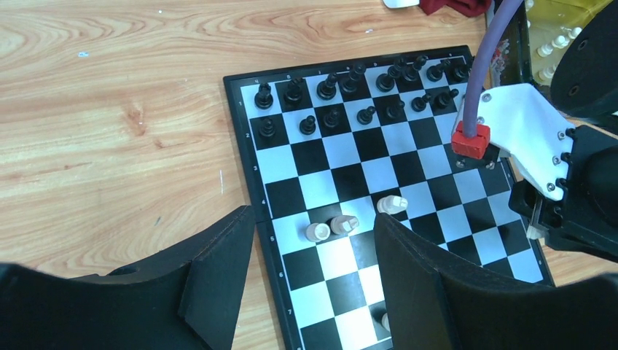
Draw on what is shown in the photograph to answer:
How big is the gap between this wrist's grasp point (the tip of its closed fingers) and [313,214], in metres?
0.14

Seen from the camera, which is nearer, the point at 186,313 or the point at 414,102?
the point at 186,313

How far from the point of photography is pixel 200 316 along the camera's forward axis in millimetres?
83

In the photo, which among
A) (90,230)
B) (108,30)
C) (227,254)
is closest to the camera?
(227,254)

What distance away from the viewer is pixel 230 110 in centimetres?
29.2

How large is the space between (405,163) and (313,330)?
6.99 inches

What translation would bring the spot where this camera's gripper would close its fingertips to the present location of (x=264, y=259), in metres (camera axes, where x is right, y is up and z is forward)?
(-0.042, -0.052, 0.122)

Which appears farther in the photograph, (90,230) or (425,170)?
(425,170)

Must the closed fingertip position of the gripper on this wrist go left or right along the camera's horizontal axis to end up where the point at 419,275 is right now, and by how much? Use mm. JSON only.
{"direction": "right", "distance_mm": 29}

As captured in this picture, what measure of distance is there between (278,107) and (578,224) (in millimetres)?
244

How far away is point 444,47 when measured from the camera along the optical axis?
356 millimetres

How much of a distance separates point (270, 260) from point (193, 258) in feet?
0.63

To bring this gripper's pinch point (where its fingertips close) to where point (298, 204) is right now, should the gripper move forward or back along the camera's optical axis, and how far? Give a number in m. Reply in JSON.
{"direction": "forward", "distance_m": 0.136}

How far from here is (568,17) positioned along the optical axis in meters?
0.42

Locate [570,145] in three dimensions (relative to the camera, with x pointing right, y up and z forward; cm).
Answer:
(17.0, 2.2, 20.7)

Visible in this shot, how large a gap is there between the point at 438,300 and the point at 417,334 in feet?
0.07

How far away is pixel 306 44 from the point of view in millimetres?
338

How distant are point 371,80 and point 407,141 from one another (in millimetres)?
74

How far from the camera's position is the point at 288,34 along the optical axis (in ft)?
1.10

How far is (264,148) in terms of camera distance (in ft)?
0.95

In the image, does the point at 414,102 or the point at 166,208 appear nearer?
the point at 166,208

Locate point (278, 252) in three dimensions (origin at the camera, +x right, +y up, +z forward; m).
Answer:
(-0.032, -0.064, 0.273)

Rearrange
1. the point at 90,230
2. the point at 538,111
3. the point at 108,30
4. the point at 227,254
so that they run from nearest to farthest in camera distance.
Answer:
the point at 227,254
the point at 538,111
the point at 90,230
the point at 108,30

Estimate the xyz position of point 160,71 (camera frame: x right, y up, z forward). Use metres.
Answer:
(-0.148, 0.103, 0.300)

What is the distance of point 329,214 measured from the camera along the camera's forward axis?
289mm

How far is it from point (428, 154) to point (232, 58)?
0.729 ft

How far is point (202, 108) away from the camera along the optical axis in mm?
301
